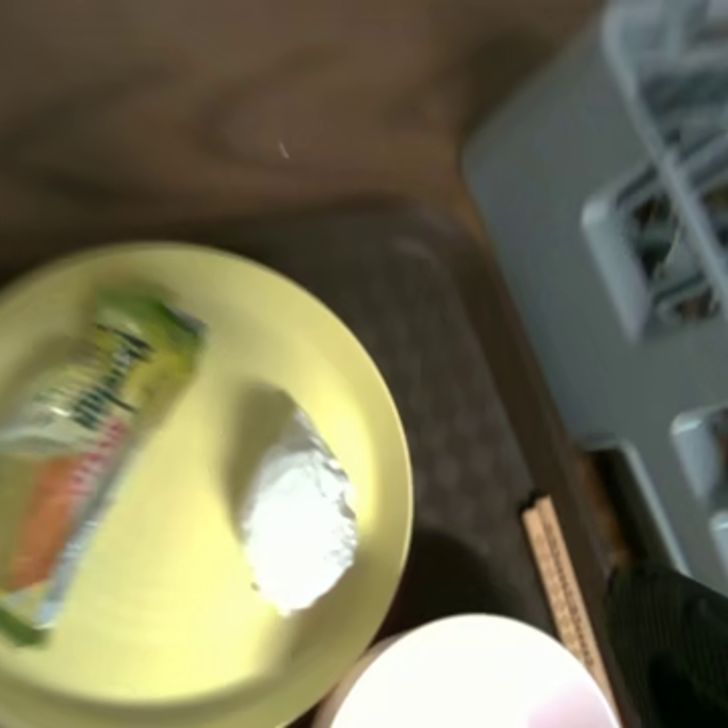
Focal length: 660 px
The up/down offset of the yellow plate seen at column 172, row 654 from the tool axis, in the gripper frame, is 13 centimeters down.
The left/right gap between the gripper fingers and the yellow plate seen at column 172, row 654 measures 4 centimeters to the left.
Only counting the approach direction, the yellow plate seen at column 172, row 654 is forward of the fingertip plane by 10 centimeters.
